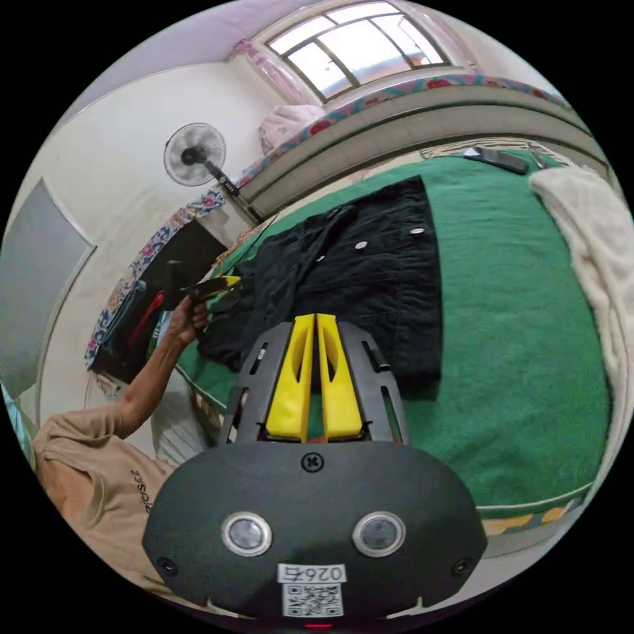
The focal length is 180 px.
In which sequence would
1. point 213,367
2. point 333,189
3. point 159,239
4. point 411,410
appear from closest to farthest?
point 411,410 → point 213,367 → point 333,189 → point 159,239

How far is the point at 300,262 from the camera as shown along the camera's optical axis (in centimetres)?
51.1

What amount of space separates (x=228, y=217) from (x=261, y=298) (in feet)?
6.263

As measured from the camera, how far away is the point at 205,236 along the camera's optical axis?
5.049 ft

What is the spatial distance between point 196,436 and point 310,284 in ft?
1.918

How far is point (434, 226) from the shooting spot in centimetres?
30.0

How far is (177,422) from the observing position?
0.422 metres

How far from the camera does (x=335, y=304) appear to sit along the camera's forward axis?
337mm

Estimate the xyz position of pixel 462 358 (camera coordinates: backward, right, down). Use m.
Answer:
(-0.180, 0.175, 0.046)

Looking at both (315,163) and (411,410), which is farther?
(315,163)

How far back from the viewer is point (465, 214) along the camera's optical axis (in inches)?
10.70

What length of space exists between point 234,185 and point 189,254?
77.9 centimetres

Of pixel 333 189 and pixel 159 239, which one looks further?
pixel 159 239

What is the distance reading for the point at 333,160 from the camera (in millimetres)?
1238

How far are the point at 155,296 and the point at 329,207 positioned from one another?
104.3 cm

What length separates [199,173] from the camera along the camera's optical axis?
3.628 ft

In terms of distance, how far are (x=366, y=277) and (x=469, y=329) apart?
19.0cm

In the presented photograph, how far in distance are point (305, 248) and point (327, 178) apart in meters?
1.394

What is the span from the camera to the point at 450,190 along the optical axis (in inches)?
12.90

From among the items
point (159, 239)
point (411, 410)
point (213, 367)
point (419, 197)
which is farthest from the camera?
point (159, 239)

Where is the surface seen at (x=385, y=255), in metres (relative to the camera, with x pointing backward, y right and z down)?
(-0.318, 0.126, -0.122)

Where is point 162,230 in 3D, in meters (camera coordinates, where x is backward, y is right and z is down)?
(-1.213, -1.420, -0.821)

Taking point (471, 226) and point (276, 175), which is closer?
point (471, 226)
